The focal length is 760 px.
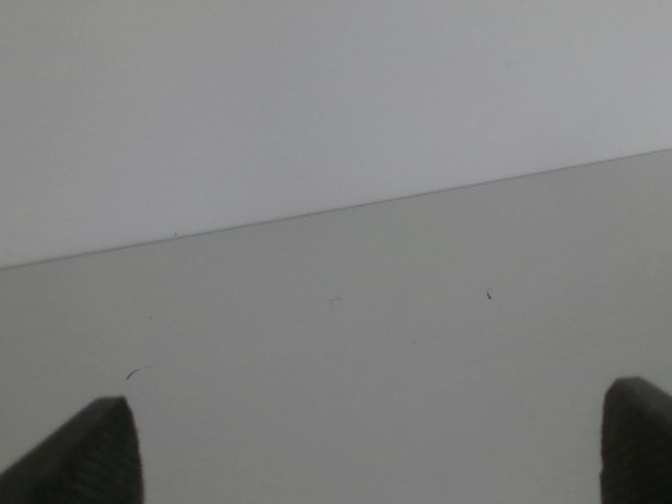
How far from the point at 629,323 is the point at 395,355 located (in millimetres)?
162

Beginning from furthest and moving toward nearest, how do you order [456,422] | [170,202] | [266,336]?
[170,202], [266,336], [456,422]

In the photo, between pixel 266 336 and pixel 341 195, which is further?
pixel 341 195

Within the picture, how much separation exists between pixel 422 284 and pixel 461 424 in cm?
13.7

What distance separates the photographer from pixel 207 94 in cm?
58.5

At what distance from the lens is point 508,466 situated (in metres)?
0.433

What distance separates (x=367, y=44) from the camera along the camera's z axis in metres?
0.580

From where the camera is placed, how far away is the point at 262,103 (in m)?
0.596

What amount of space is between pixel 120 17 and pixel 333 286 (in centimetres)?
24.6

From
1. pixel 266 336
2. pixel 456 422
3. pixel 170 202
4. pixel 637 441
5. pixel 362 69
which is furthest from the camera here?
pixel 170 202

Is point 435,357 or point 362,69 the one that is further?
point 362,69

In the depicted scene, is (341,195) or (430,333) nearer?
(430,333)

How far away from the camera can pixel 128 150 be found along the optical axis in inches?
23.72

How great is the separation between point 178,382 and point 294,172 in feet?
0.686

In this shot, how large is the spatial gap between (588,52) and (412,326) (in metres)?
0.272

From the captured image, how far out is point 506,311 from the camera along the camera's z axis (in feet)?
1.763

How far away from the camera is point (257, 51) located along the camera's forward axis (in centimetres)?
57.1

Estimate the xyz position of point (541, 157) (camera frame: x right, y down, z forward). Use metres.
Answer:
(0.181, -0.084, 0.664)

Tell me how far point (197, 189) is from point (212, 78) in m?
0.099

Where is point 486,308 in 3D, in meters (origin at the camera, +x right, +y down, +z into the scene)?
(0.108, 0.041, 0.543)

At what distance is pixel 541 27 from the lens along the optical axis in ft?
1.940

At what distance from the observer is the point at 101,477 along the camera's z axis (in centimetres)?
10.2

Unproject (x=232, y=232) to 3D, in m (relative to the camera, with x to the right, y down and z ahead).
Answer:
(-0.089, -0.017, 0.655)
